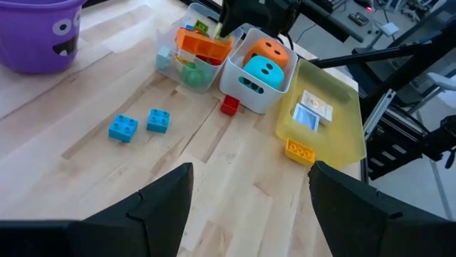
- Tapping the small blue block located at column 124, row 125 on its left side as the camera sees it: will that move the small blue block located at column 124, row 125 away from the red block located at column 229, row 108?
(A) no
(B) yes
- A
- With zero at the image's left edge, would a horizontal ruler reading at the small blue block located at column 124, row 125 exceed one at the red block located at column 229, row 108?
(A) yes
(B) no
- B
